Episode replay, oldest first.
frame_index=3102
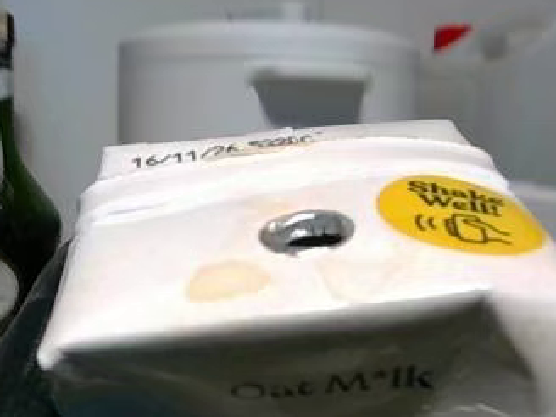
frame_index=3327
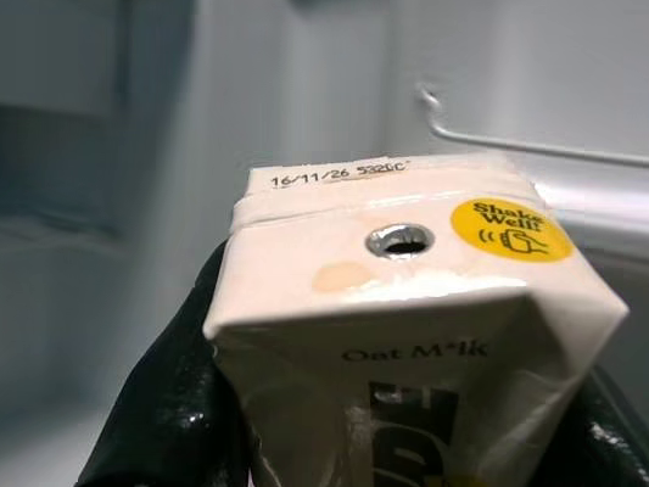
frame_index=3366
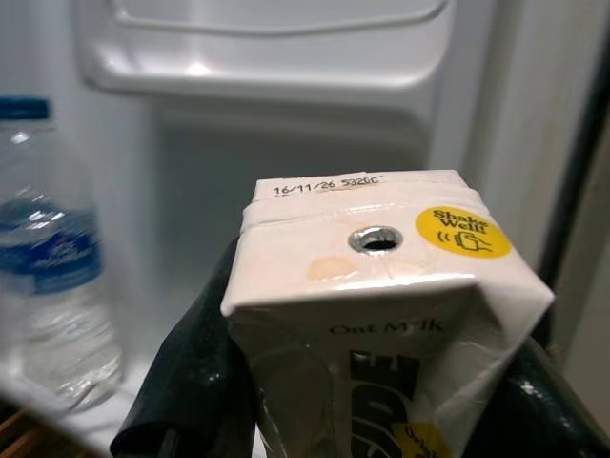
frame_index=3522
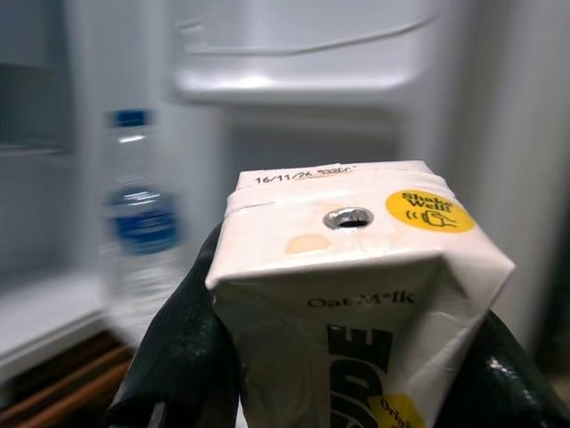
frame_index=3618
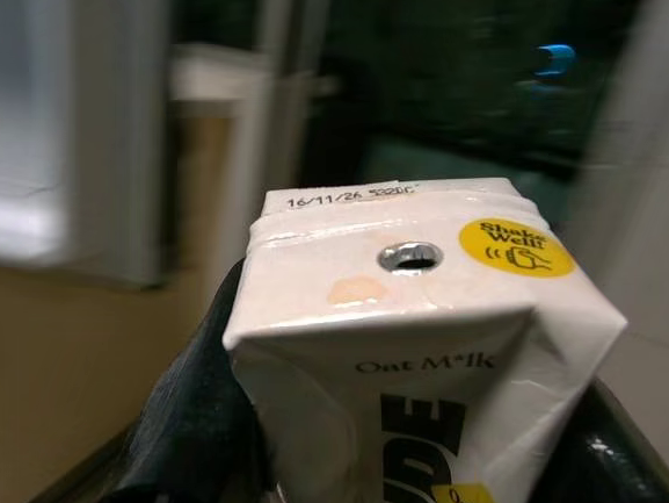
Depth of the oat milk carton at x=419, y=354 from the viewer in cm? 5.7 centimetres or so.
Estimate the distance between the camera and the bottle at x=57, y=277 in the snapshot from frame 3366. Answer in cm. 24.5 centimetres.
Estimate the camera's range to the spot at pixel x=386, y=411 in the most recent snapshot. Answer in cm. 6.1 centimetres, roughly.
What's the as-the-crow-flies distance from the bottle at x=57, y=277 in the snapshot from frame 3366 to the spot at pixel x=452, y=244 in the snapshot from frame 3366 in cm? 26.1 centimetres or so.
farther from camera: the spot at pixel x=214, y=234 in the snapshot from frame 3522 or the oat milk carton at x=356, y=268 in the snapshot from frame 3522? It would be the spot at pixel x=214, y=234 in the snapshot from frame 3522.
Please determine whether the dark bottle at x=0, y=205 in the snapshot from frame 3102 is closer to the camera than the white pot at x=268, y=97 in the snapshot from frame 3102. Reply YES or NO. NO
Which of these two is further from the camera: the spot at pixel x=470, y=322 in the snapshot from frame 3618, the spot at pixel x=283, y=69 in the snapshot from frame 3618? Farther: the spot at pixel x=283, y=69 in the snapshot from frame 3618
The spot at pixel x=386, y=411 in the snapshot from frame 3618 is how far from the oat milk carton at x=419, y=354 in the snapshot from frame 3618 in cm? Around 1.0 centimetres, point to point.
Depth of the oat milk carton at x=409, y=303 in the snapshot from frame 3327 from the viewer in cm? Looks like 5.4 centimetres.
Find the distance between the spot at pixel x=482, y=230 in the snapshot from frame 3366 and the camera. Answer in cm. Its depth is about 6.1 centimetres.
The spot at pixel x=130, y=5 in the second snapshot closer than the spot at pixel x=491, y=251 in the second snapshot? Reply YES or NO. NO
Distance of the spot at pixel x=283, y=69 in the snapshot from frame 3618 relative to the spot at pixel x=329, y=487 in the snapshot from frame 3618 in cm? It comes to 89.4 centimetres.
